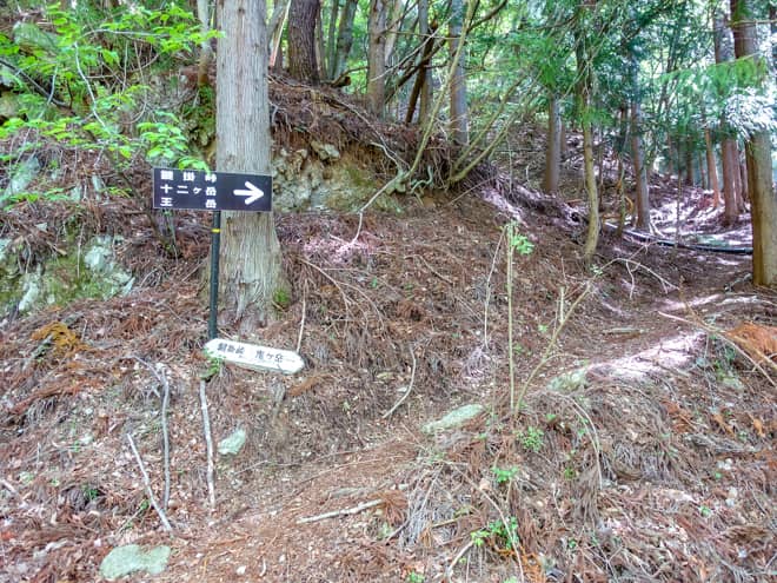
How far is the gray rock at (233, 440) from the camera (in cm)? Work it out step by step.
Edge pixels: (217, 452), (246, 431)
Real size ≈ 26.6 cm
Apparent size = √((246 − 217)² + (452 − 431)²) = 36 px
Focal length ≈ 480 px
Depth = focal length × real size / apparent size = 480 × 26.6 / 36 = 354.7 cm
